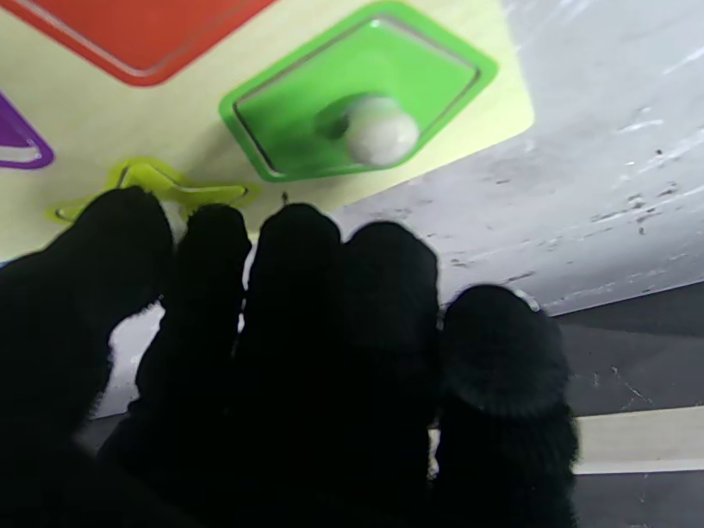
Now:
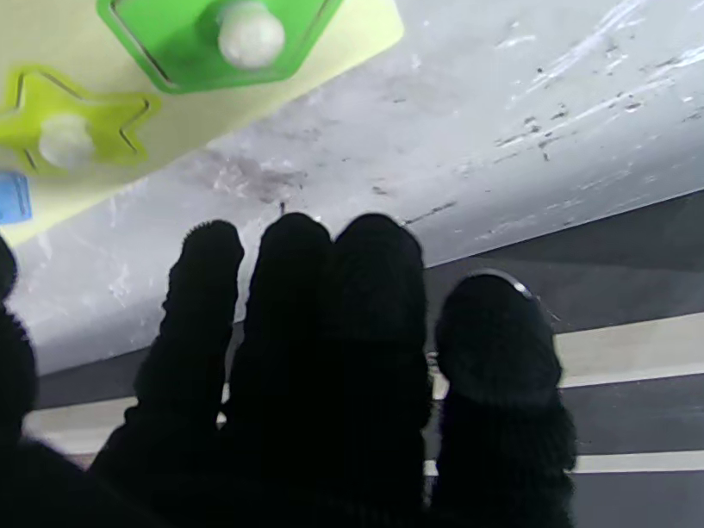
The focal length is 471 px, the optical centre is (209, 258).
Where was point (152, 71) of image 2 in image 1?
[259, 161]
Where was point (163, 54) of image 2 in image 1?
[274, 146]
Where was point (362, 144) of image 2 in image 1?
[452, 221]
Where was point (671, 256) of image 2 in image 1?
out of view
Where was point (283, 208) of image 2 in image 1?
hidden
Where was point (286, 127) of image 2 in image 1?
[378, 207]
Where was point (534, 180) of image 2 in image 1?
[623, 252]
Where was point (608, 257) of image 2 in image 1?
[693, 328]
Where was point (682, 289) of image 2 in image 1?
out of view
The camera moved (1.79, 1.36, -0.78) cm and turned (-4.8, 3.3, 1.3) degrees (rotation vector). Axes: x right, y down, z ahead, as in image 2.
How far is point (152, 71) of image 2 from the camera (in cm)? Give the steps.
Same point in image 1: (259, 161)
Lens distortion: small
Corrected for the turn = (259, 161) rotated by (4.8, -3.3, -1.3) degrees = (230, 119)
Parallax in x = 230 - 152 = 78 px
Pixels from centre = 230 - 209 = 21 px
Depth = (focal length * move right - pixels from centre * move ahead) / parallax = (471 * 1.79 - 21 * (-0.78)) / 78 = (843.09 - (-16.38)) / 78 = 859.47 / 78 = 11.0 cm
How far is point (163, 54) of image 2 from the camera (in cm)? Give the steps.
Same point in image 1: (274, 146)
Lens distortion: small
Corrected for the turn = (274, 146) rotated by (4.8, -3.3, -1.3) degrees = (245, 103)
Parallax in x = 245 - 163 = 82 px
Pixels from centre = 245 - 209 = 36 px
Depth = (focal length * move right - pixels from centre * move ahead) / parallax = (471 * 1.79 - 36 * (-0.78)) / 82 = (843.09 - (-28.08)) / 82 = 871.17 / 82 = 10.6 cm
